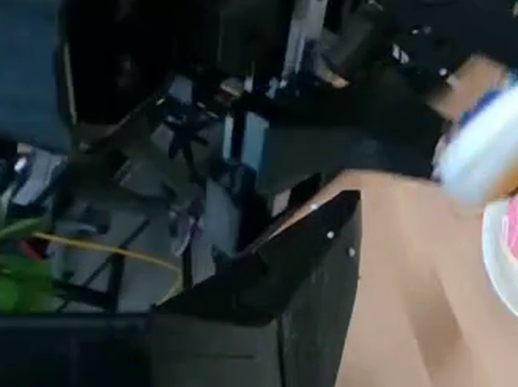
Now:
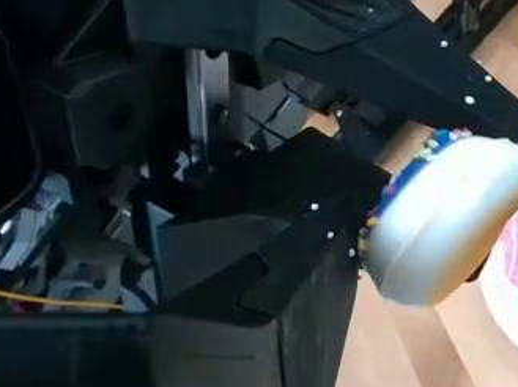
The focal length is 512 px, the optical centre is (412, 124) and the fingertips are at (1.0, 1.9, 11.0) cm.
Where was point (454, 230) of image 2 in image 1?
[507, 153]
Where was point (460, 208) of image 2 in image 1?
[516, 135]
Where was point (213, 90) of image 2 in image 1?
[311, 28]
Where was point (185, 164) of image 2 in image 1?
[275, 86]
